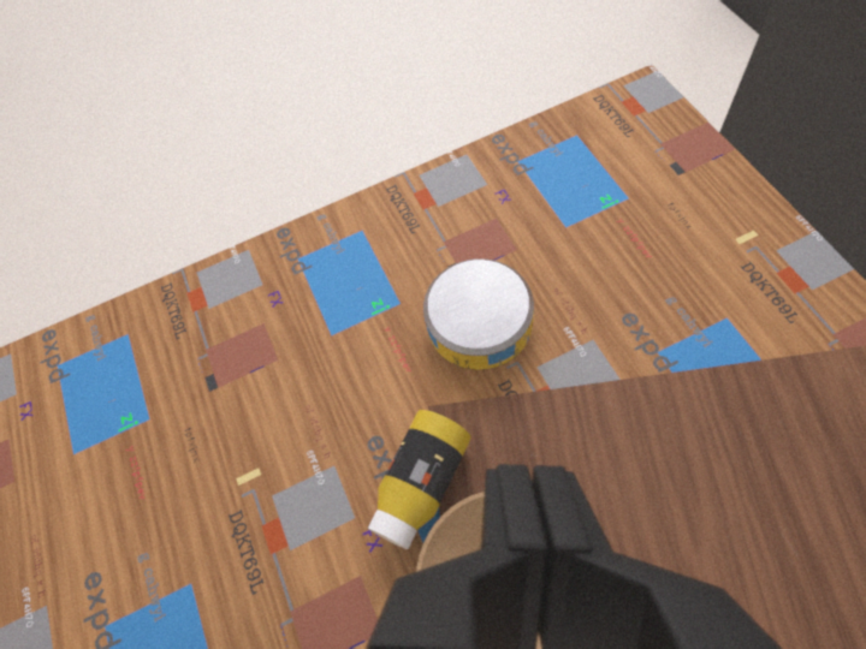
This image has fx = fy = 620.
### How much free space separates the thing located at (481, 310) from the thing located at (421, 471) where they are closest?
5.2 cm.

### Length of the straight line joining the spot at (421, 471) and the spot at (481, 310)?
13.1 cm.

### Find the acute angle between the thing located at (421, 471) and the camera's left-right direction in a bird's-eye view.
64°.

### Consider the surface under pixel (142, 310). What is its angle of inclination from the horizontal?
0°.

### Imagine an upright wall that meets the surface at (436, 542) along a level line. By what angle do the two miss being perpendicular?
52°.

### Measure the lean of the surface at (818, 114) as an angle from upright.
0°.

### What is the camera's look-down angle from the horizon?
62°.

